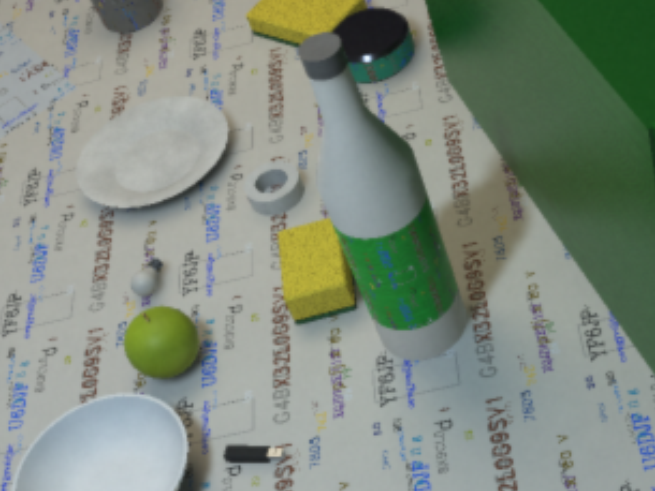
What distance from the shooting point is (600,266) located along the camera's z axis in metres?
1.020

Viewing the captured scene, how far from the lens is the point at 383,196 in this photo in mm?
949

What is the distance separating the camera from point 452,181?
121.2 centimetres

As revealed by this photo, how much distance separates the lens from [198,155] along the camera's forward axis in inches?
52.54

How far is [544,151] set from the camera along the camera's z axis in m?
1.033

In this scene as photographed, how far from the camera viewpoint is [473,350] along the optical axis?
107.0 cm

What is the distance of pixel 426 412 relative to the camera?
3.417 feet

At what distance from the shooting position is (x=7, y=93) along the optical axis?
4.944 feet

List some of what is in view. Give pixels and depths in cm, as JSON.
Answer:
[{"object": "bottle", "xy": [381, 213], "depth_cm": 95.8}, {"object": "bowl", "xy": [99, 472], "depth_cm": 109.3}]
